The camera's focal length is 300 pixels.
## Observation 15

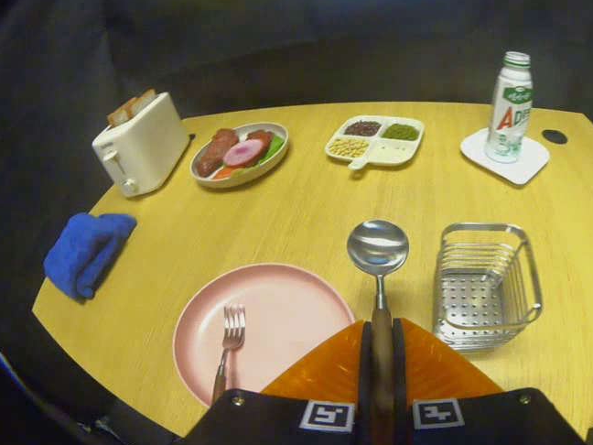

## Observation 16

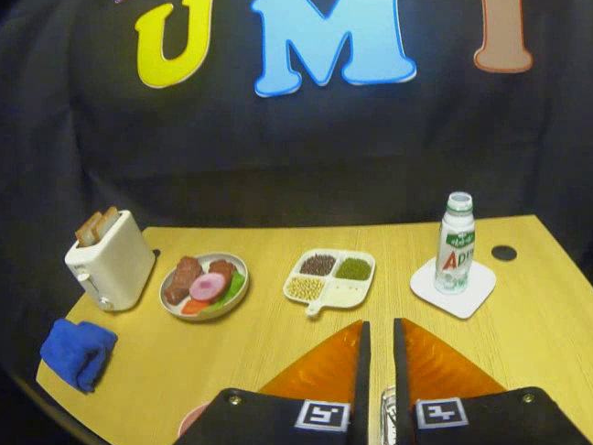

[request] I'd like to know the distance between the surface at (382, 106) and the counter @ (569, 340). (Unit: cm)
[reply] About 60.3 centimetres apart.
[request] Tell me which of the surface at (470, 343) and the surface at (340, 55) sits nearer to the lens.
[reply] The surface at (470, 343) is nearer.
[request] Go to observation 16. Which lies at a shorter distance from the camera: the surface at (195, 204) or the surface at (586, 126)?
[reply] It's the surface at (586, 126).
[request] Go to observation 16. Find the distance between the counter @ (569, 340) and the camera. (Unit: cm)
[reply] The depth is 26.4 centimetres.
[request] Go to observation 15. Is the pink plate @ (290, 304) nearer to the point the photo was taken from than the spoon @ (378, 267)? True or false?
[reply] False.
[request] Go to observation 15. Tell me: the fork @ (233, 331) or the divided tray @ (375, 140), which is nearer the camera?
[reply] Pretty sure it's the fork.
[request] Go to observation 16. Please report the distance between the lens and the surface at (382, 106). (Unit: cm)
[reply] It's 55.7 centimetres away.
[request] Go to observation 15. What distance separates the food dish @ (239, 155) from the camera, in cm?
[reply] The food dish @ (239, 155) sits about 54.6 centimetres away.
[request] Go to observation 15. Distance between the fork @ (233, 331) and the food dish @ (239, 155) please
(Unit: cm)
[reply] Straight line: 36.4 centimetres.
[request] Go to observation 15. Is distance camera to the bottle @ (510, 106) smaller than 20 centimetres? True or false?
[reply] False.
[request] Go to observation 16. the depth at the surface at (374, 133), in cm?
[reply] 59.2 centimetres, roughly.
